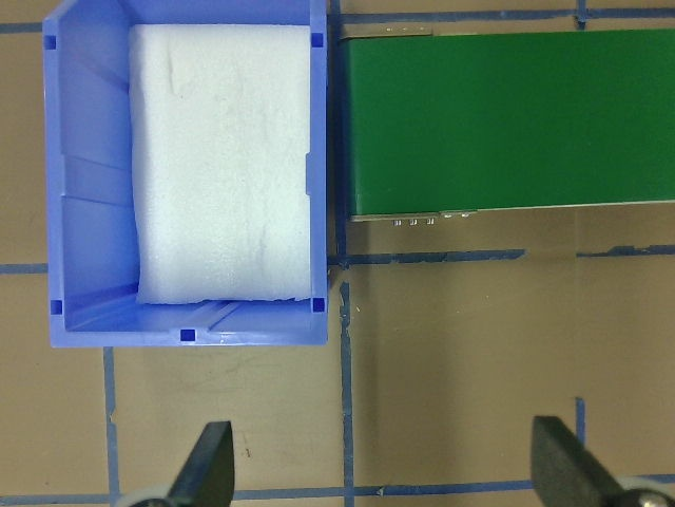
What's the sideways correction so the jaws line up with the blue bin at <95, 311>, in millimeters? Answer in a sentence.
The left/right displacement of the blue bin at <95, 311> relative to the tool tip is 211 millimeters left.
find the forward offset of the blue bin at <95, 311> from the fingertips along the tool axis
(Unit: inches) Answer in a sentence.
Along where the gripper points, the separation between its tips and the blue bin at <95, 311> is 9 inches.
